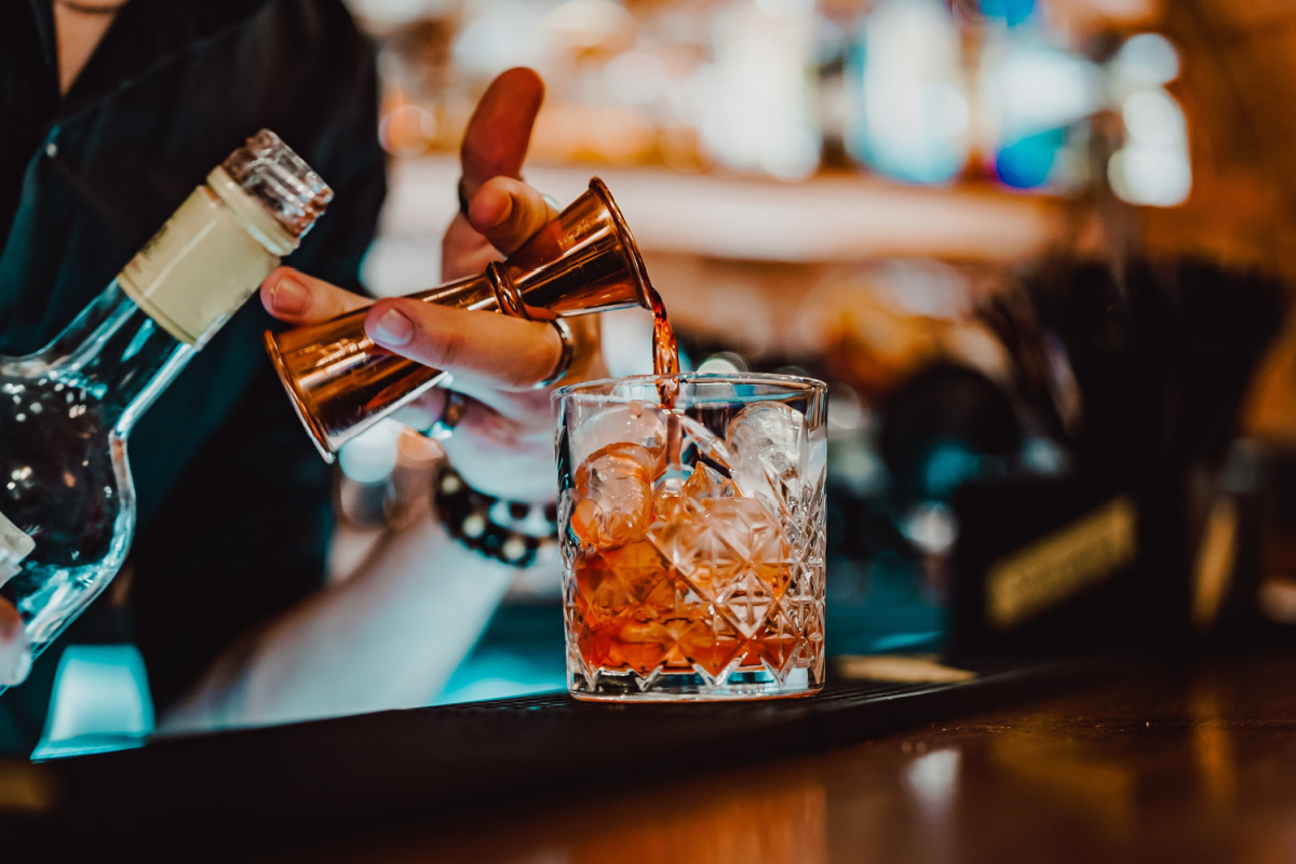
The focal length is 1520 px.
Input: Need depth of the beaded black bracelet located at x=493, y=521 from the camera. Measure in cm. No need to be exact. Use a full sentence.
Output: The range from the camera to the beaded black bracelet located at x=493, y=521 is 59 centimetres.
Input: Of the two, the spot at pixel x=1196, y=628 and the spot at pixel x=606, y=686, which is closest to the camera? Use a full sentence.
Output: Between the spot at pixel x=606, y=686 and the spot at pixel x=1196, y=628, the nearer to the camera turns out to be the spot at pixel x=606, y=686.
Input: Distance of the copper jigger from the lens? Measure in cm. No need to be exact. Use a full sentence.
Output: The distance from the camera to the copper jigger is 44 centimetres.
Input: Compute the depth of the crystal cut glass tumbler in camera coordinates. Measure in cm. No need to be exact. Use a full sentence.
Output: The distance between the lens and the crystal cut glass tumbler is 41 centimetres.
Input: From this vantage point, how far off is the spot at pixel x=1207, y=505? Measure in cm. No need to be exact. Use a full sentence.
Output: Along the camera's viewing axis, the spot at pixel x=1207, y=505 is 70 centimetres out.
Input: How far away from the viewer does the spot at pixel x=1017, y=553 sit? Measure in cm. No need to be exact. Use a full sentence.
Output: The spot at pixel x=1017, y=553 is at a depth of 71 centimetres.
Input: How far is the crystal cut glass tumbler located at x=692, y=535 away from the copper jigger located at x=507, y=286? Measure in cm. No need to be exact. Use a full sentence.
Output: The vector from the crystal cut glass tumbler located at x=692, y=535 to the copper jigger located at x=507, y=286 has a length of 9 centimetres.
